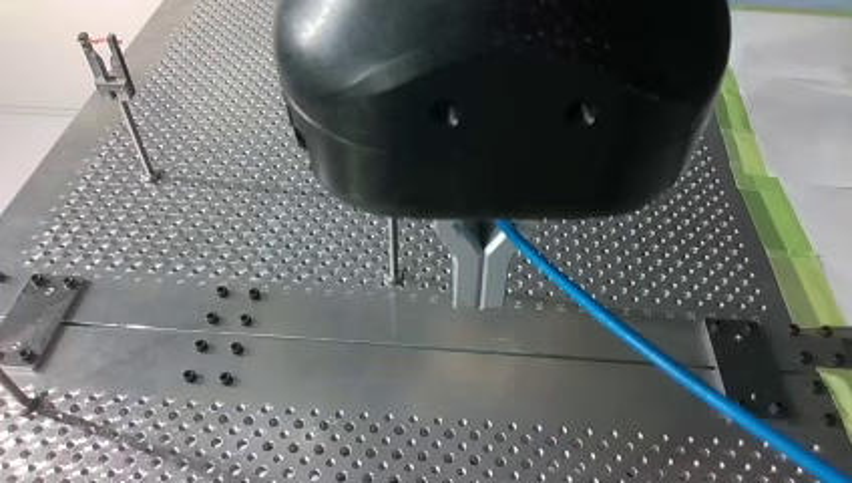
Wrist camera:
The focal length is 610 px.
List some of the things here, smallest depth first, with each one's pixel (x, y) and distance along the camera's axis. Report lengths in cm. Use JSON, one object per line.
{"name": "thin metal rod", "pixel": [7, 383], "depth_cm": 46.6}
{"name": "metal post with clamp", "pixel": [117, 83], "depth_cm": 58.3}
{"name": "thin metal rod", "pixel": [394, 274], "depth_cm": 58.8}
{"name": "thin metal rod", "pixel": [145, 162], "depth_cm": 66.4}

